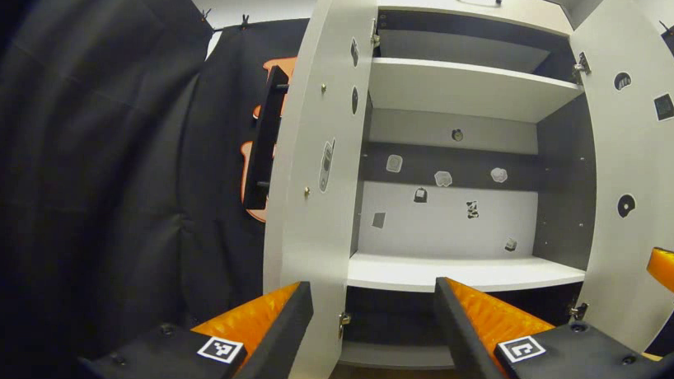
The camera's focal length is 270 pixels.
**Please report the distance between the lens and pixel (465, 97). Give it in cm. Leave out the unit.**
56.9

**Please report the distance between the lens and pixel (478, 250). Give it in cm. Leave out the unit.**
65.2

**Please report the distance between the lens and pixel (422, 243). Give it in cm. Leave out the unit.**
69.9

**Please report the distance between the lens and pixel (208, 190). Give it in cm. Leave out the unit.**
97.3

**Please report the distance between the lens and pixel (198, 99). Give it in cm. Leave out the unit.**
96.6

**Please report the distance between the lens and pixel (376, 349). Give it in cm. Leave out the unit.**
49.7

